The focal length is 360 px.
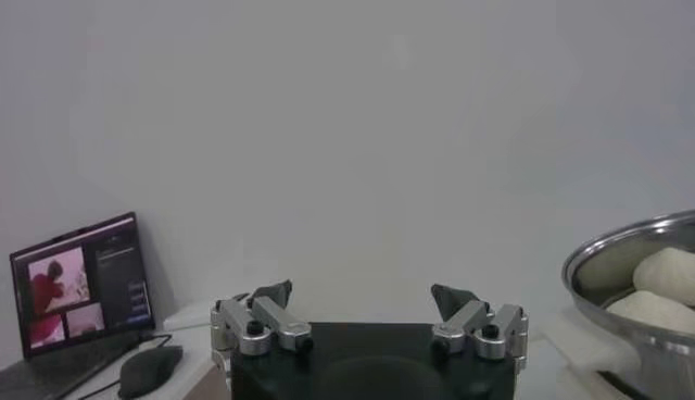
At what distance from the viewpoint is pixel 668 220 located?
0.411 meters

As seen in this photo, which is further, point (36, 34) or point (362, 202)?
point (36, 34)

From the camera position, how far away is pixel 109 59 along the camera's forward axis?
2.456 feet

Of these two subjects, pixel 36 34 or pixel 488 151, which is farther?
pixel 36 34

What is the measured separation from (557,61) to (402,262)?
1.413ft

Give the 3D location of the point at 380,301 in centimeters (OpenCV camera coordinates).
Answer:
(6.1, 19.3, 69.0)

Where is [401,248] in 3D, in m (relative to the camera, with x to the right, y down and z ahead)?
(0.097, 0.087, 0.670)

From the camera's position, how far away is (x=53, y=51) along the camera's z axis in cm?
77.2

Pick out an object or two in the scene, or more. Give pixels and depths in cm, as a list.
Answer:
- steamer (608, 266): 41.2 cm

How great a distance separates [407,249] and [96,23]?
2.616ft

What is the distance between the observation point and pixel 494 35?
596 millimetres

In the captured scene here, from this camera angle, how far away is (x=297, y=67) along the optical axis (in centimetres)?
67.1

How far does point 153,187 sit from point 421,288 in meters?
0.593

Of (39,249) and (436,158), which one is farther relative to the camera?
(39,249)

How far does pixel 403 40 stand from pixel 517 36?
0.188 m

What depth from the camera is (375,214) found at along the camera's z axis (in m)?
0.672

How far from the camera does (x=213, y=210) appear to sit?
0.737 meters

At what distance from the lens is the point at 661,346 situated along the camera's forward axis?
249 mm
